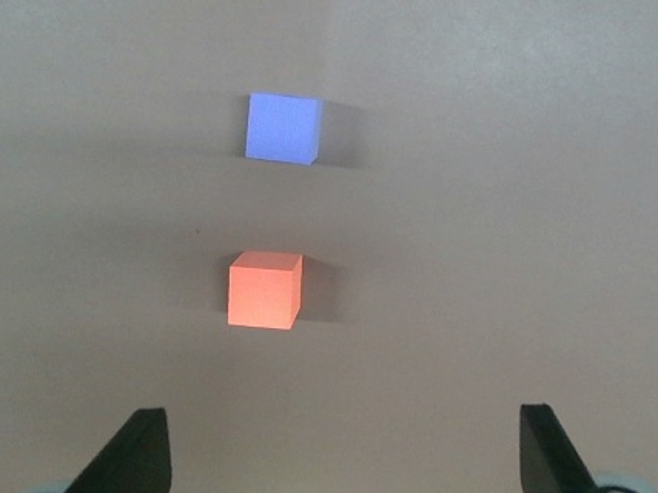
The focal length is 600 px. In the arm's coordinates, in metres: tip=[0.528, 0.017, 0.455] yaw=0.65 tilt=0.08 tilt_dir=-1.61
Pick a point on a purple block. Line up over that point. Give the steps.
Purple block: at (284, 125)
Going straight down, the gripper lands at: (391, 180)
Gap right in the picture: about -0.094 m
Gap up in the picture: about 0.060 m
Picture right, in the arm's axes = (cos(yaw), sin(yaw)) = (cos(0.65), sin(0.65)) = (0.796, 0.605)
Picture up, in the arm's axes = (-sin(yaw), cos(yaw)) = (-0.605, 0.796)
Move = gap right * picture right + gap up * picture up = -0.094 * (0.796, 0.605) + 0.060 * (-0.605, 0.796) = (-0.111, -0.009) m
Target = tip + move = (0.528, 0.017) + (-0.111, -0.009) = (0.417, 0.008) m
Distance to move = sqrt((-0.111)^2 + (-0.009)^2) = 0.111 m
Lined up before moving (within 0.02 m)? 0.111 >= 0.02, so no
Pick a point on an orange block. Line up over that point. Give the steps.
Orange block: at (265, 291)
Going straight down, the gripper lands at: (391, 180)
Gap right in the picture: about -0.119 m
Gap up in the picture: about -0.099 m
Picture right, in the arm's axes = (cos(yaw), sin(yaw)) = (cos(0.65), sin(0.65)) = (0.796, 0.605)
Picture up, in the arm's axes = (-sin(yaw), cos(yaw)) = (-0.605, 0.796)
Move = gap right * picture right + gap up * picture up = -0.119 * (0.796, 0.605) + (-0.099) * (-0.605, 0.796) = (-0.035, -0.151) m
Target = tip + move = (0.528, 0.017) + (-0.035, -0.151) = (0.493, -0.134) m
Distance to move = sqrt((-0.035)^2 + (-0.151)^2) = 0.155 m
Lined up before moving (within 0.02 m)? 0.155 >= 0.02, so no
